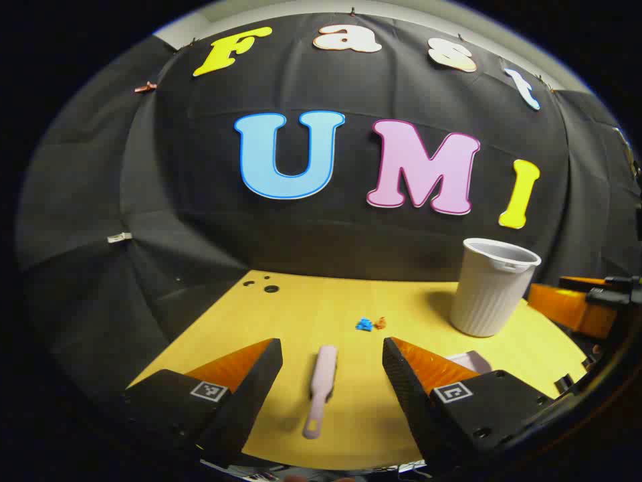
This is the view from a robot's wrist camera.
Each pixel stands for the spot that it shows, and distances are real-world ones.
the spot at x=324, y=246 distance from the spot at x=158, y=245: 62.6 cm
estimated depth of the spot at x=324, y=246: 73.7 cm
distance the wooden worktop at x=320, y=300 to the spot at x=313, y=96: 72.3 cm
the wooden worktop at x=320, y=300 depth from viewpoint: 65.2 cm
